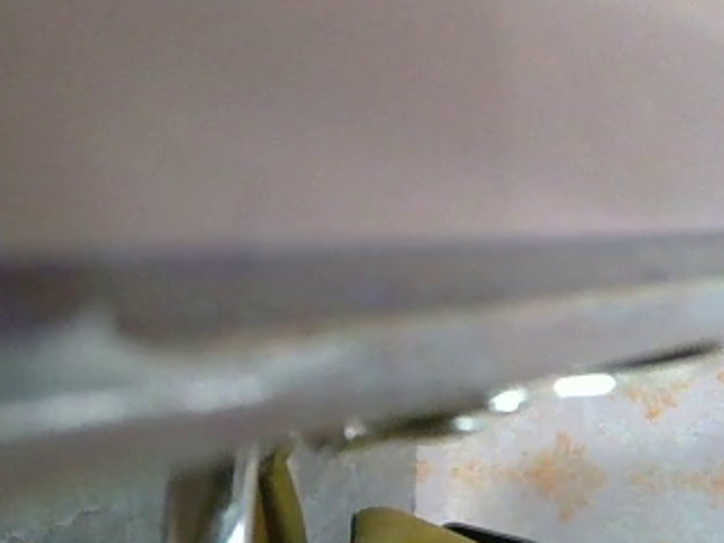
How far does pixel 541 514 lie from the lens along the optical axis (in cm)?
64.2

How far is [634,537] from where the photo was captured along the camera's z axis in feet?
2.047

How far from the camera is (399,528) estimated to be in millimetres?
86

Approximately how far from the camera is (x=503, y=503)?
0.650 metres

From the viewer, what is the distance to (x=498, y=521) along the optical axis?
64.8 centimetres

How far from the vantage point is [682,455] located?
0.630 metres
